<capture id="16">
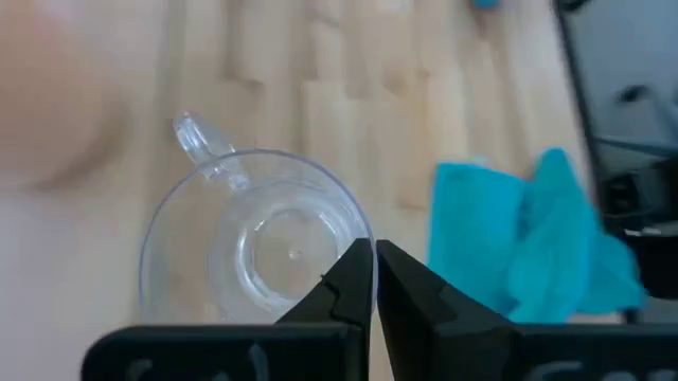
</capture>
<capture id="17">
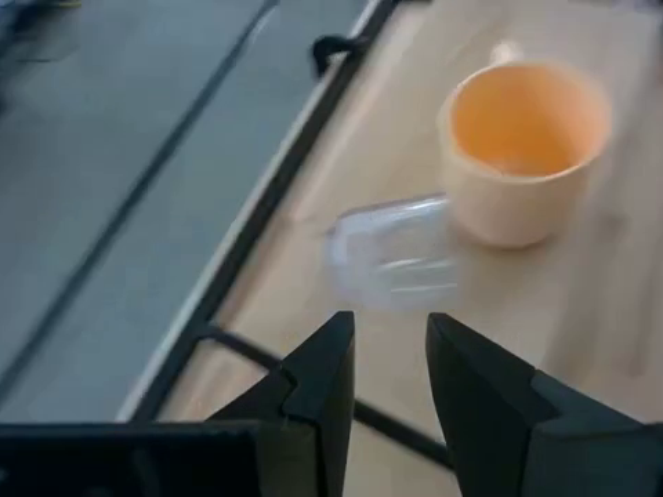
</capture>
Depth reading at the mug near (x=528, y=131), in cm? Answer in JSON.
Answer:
{"answer_cm": 27.8}
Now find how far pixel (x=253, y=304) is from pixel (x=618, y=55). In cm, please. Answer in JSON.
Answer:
{"answer_cm": 35.1}
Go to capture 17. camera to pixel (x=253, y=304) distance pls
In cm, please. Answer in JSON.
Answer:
{"answer_cm": 32.7}
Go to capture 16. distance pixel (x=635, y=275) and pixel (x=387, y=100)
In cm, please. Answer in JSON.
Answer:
{"answer_cm": 32.5}
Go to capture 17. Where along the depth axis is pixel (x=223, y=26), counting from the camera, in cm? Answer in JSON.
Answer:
{"answer_cm": 210.5}
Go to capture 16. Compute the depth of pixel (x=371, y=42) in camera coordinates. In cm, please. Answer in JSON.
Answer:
{"answer_cm": 39.0}
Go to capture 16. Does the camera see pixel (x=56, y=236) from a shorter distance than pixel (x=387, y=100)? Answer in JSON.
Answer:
{"answer": true}
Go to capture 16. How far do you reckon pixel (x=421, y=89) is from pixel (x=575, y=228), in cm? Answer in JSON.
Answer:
{"answer_cm": 21.2}
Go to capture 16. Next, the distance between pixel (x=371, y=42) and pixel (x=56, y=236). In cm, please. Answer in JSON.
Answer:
{"answer_cm": 34.2}
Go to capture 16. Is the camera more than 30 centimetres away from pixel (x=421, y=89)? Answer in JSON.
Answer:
{"answer": true}
